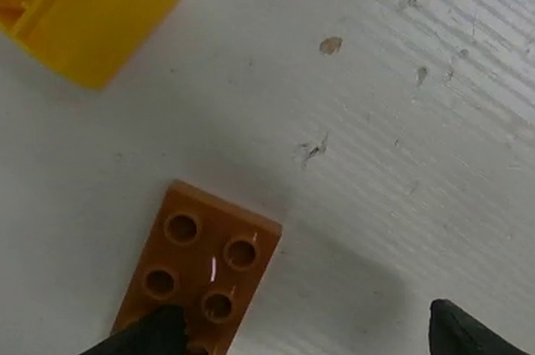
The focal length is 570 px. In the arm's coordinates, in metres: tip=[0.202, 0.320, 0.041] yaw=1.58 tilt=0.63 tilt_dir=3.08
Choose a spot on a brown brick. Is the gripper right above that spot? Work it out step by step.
Brown brick: at (193, 287)
Going straight down, the gripper lands at: (306, 295)
Gap right in the image ≈ -0.030 m
Gap up in the image ≈ 0.006 m
Image right, in the arm's axes = (cos(yaw), sin(yaw)) = (cos(1.58), sin(1.58)) = (-0.009, 1.000)
Image up, in the arm's axes = (-sin(yaw), cos(yaw)) = (-1.000, -0.009)
Move = gap right × image right + gap up × image up = -0.030 × (-0.009, 1.000) + 0.006 × (-1.000, -0.009) = (-0.006, -0.030) m
New position = tip + move = (0.202, 0.320) + (-0.006, -0.030) = (0.196, 0.290) m
Distance to move = √((-0.006)² + (-0.030)²) = 0.031 m
Lined up (within 0.02 m)? 0.031 ≥ 0.02, so no
